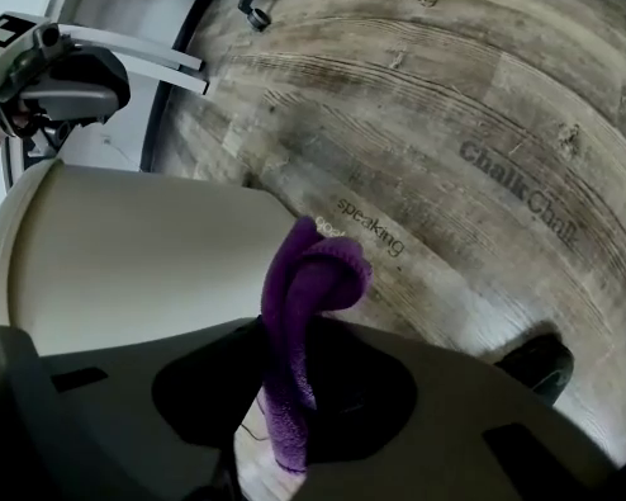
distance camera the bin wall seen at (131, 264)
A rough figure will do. ~5 inches.
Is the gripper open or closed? The gripper is closed on the item it's holding.
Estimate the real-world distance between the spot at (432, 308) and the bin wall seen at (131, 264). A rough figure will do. ~14 inches.
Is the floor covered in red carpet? No, it's greyish-brown wood-look flooring.
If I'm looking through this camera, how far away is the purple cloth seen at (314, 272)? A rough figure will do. ~4 inches.
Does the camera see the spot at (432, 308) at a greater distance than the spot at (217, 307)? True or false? True.
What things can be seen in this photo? Purple cloth, pale bin-like container, gripper, wood-look floor, printed words, dark shoe.
